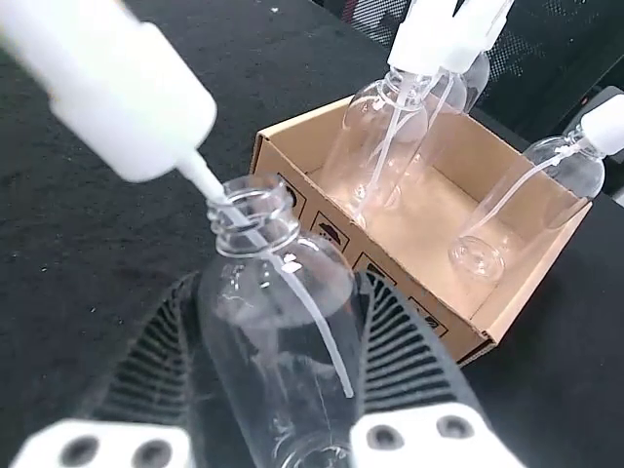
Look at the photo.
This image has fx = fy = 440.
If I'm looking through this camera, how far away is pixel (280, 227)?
11.2 centimetres
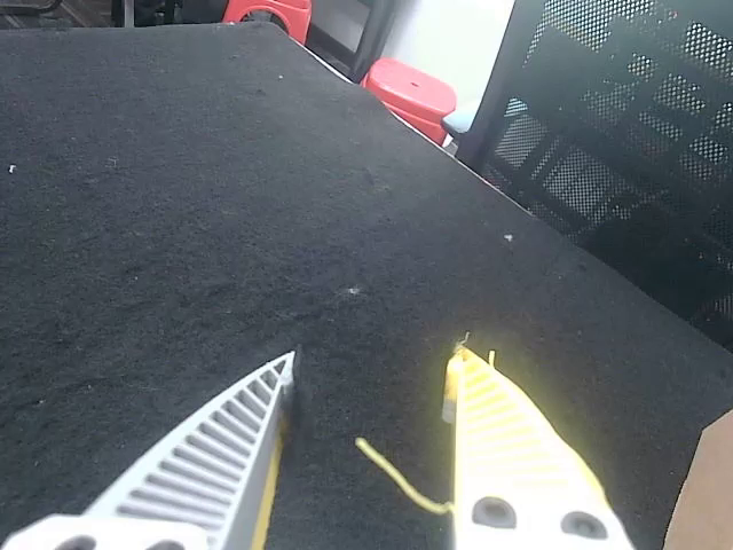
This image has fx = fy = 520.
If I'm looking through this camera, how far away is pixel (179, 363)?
22.5 centimetres
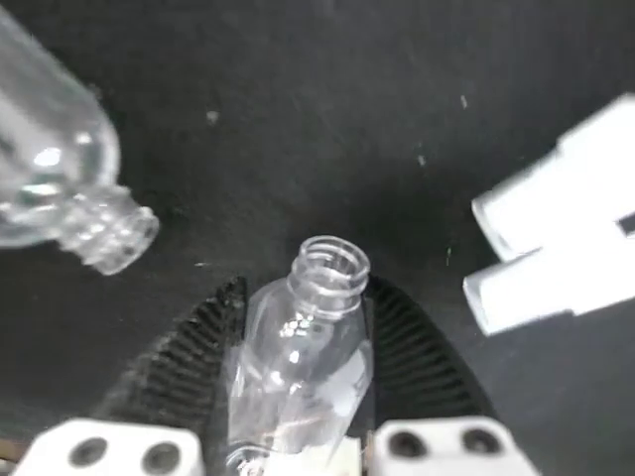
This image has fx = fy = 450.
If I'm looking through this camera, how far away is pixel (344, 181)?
12.0 centimetres
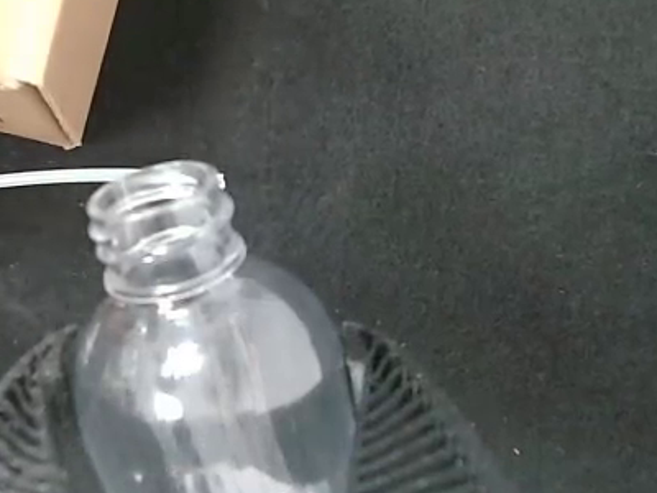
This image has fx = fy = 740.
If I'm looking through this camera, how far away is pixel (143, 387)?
10.2 centimetres
